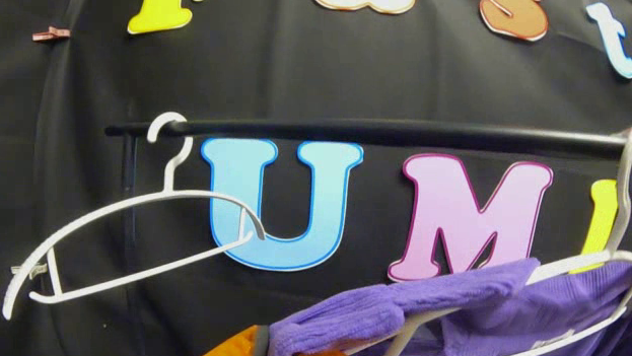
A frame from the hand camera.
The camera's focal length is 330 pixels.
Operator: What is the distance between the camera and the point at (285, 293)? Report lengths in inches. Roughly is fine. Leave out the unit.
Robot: 25
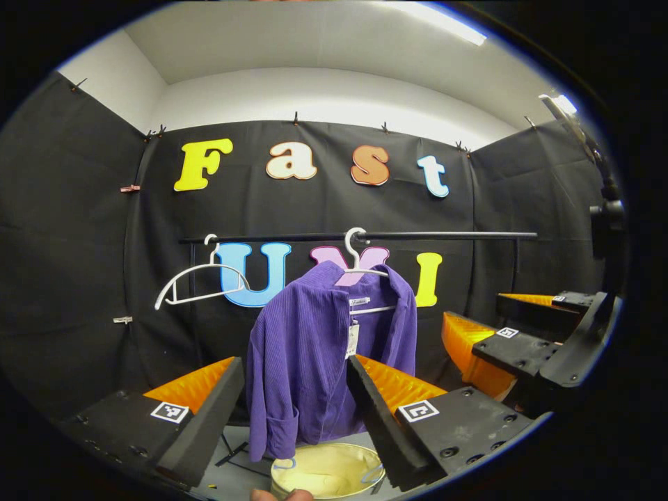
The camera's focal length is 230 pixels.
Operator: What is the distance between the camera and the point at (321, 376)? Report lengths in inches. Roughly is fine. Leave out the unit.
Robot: 15
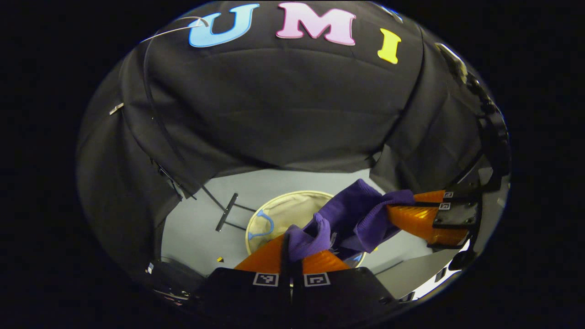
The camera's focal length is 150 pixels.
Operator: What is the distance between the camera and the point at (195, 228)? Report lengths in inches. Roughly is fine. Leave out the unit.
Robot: 31
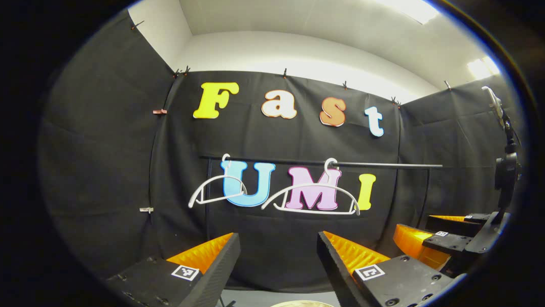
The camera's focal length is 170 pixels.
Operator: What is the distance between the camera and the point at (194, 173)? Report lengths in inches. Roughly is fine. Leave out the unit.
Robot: 36
